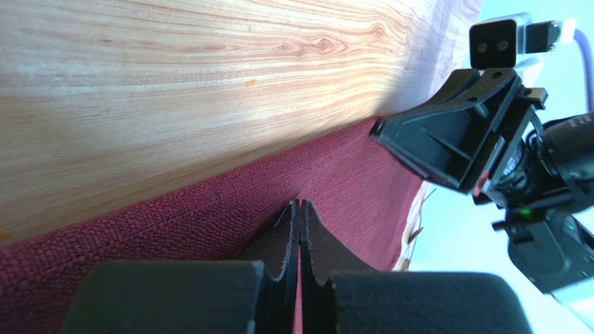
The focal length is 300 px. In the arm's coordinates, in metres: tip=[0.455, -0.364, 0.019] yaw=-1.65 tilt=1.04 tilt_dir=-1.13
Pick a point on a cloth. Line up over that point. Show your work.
Cloth: at (198, 223)
Spot straight below the gripper: (292, 205)
Error right in the picture ≈ -0.056 m
Error up in the picture ≈ 0.023 m, ignoring height (the point only appears below the landing spot because of the viewpoint)
Picture right, in the arm's axes = (cos(yaw), sin(yaw)) = (cos(-1.65), sin(-1.65)) = (-0.079, -0.997)
Picture up, in the arm's axes = (-sin(yaw), cos(yaw)) = (0.997, -0.079)
Move = error right × picture right + error up × picture up = -0.056 × (-0.079, -0.997) + 0.023 × (0.997, -0.079) = (0.027, 0.054) m
Goal = tip + move = (0.455, -0.364) + (0.027, 0.054) = (0.482, -0.310) m
Length of the move = √(0.027² + 0.054²) = 0.060 m
Lined up already (within 0.02 m)? 0.060 ≥ 0.02, so no
